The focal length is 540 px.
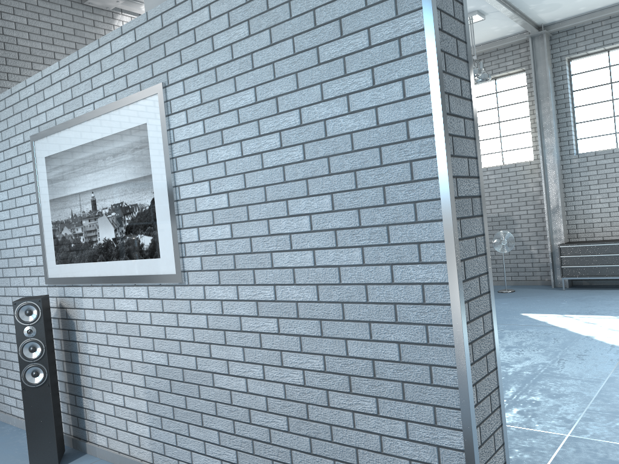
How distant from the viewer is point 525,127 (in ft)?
28.9

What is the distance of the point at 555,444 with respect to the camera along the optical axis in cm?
293

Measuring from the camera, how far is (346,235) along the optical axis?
6.77 ft

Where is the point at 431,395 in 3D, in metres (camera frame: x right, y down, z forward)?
(0.43, 0.58, 1.89)

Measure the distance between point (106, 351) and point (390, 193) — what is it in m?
2.18

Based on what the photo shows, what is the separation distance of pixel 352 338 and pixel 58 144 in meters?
2.39

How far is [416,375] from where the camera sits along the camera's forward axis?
75.6 inches

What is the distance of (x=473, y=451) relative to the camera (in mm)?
1797

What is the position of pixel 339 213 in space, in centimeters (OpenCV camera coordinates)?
(12, -7, 208)

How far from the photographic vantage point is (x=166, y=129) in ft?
8.82

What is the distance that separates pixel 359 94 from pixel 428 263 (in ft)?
2.20

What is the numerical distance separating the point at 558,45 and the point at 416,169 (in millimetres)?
7721

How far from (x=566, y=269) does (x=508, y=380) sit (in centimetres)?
447

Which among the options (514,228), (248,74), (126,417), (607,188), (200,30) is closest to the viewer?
(248,74)

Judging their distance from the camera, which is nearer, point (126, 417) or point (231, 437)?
point (231, 437)

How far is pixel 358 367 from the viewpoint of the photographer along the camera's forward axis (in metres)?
2.08

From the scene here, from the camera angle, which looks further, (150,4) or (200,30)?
(150,4)

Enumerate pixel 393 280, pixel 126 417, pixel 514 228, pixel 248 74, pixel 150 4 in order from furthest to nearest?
pixel 514 228 > pixel 126 417 > pixel 150 4 > pixel 248 74 > pixel 393 280

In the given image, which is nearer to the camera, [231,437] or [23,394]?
[231,437]

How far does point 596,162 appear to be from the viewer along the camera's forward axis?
26.3 ft

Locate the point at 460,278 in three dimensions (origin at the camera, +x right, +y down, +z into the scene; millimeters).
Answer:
(507, 158, 1802)

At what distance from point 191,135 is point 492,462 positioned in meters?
1.91

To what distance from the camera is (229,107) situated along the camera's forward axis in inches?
95.3
